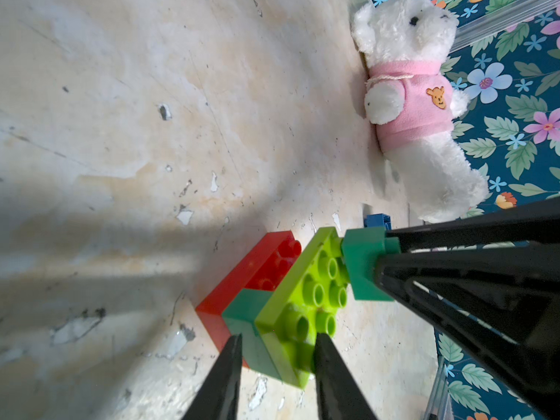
Operator: How far away does the lime-green brick at 306,300 sit from the point where this was shot?
Robot: Its depth is about 0.089 m.
Operator: Estimate the actual length of the lime-green brick at 306,300.
Robot: 0.052 m or so.
